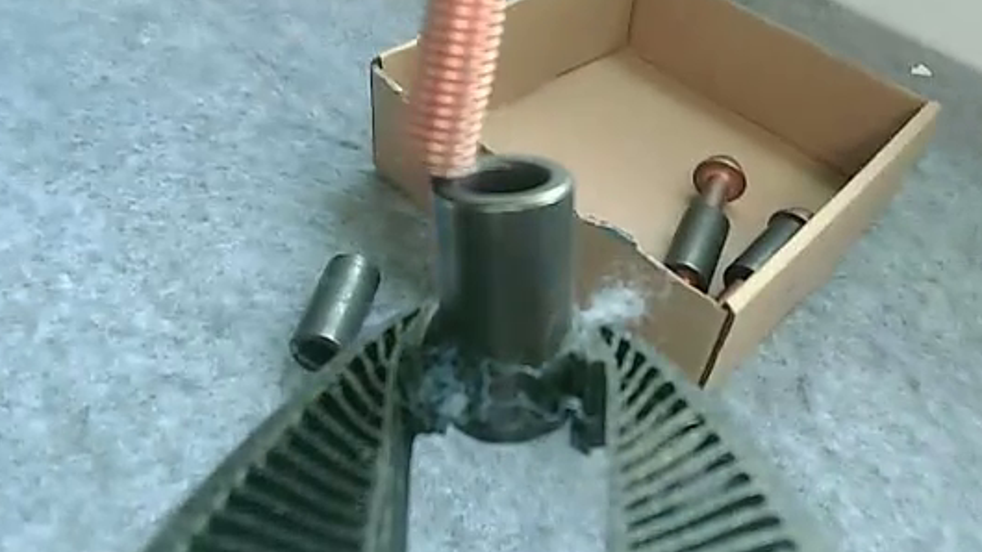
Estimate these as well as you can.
Prompt: Which of the image's two halves, right or left, should you print if you want the loose sleeve at <336, 310> out of the print?
Response: Right

Prompt: To set a block down between the dark sleeve at <503, 252> and the loose sleeve at <336, 310> in the image, which side of the loose sleeve at <336, 310> should it go on, left or right?
Response: Right

